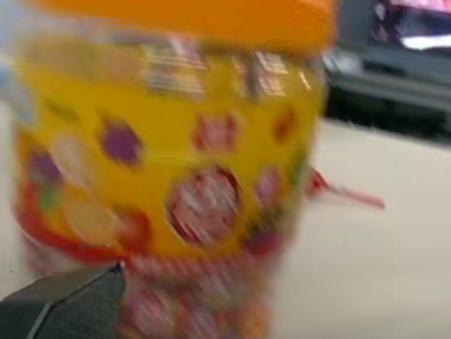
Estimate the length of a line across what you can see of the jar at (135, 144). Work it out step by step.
Actual size ~ 12.8 cm
Edge pixels: (13, 128), (309, 167)
Size in the image = sqrt((309 - 13)**2 + (167 - 128)**2) = 299 px
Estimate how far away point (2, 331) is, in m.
0.071
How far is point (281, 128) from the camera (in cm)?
25.5
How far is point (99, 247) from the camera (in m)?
0.265
